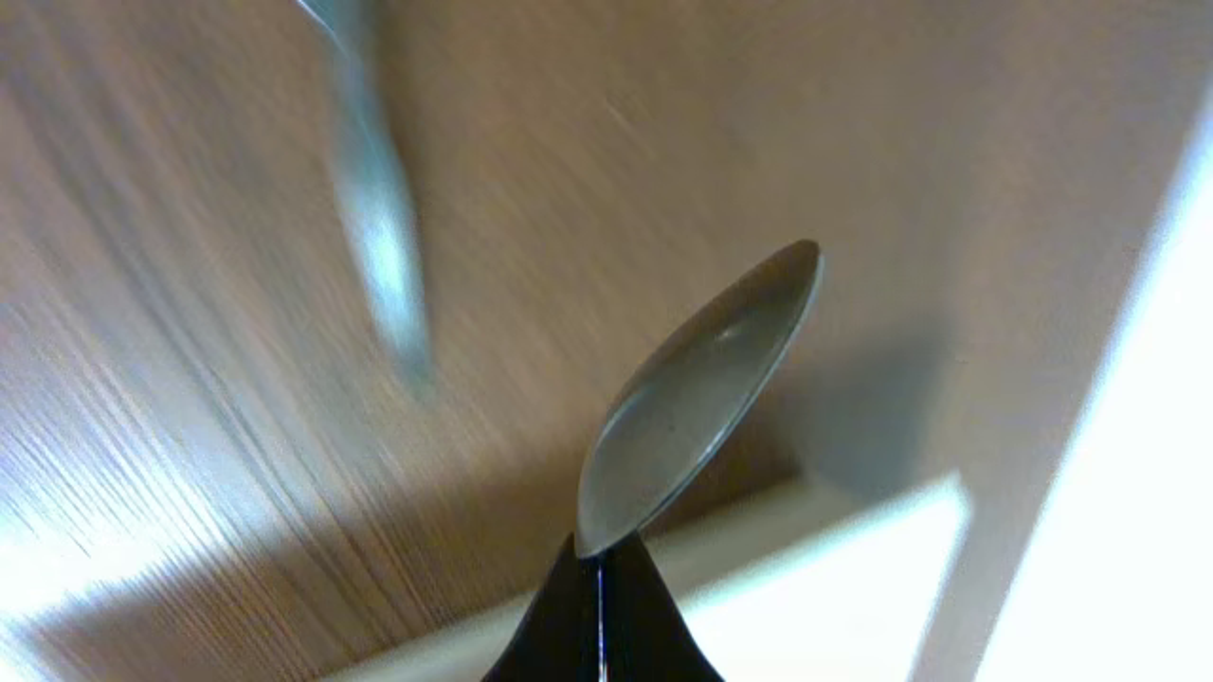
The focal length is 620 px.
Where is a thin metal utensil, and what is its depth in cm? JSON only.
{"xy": [368, 171], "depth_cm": 14.3}
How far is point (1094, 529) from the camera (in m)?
0.391
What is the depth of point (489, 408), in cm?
18.8
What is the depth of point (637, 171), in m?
0.171
